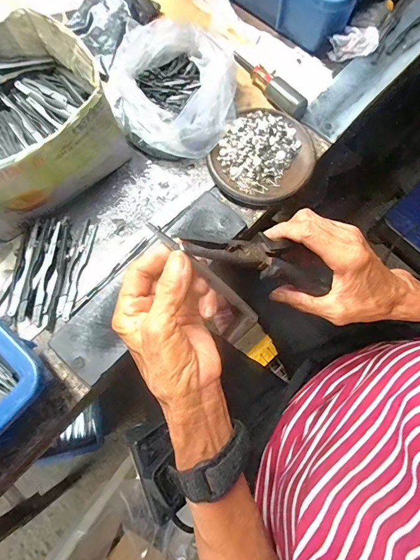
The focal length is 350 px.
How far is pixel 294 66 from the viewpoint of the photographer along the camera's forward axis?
0.419m

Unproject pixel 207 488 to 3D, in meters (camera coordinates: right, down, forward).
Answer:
(-0.002, 0.140, 0.232)

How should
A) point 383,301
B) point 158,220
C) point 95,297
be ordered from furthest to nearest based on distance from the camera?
point 158,220
point 95,297
point 383,301

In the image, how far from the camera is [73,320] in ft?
1.065

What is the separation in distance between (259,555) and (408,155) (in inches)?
42.89

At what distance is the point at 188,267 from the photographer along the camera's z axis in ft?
0.775

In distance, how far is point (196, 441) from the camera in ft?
0.758

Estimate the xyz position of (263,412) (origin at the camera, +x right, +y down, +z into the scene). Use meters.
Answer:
(0.061, 0.152, 0.396)

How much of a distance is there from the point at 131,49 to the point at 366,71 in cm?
27.0

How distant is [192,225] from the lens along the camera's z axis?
35.1 cm

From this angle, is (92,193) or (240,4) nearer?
(92,193)

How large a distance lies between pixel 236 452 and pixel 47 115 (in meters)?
0.340

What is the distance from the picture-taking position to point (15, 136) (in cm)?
31.7

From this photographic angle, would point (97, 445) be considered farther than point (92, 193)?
Yes

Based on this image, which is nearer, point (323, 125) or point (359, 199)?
point (323, 125)

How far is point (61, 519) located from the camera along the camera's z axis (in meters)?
0.824

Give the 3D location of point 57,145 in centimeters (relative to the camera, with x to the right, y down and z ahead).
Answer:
(-12.8, -11.2, 28.8)

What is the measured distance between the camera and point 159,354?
218 mm

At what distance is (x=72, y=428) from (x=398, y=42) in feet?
3.166

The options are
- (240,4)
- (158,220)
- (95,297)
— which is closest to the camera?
(95,297)

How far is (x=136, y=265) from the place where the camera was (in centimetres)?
24.6

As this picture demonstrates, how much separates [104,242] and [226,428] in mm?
217

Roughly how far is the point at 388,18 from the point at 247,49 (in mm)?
179
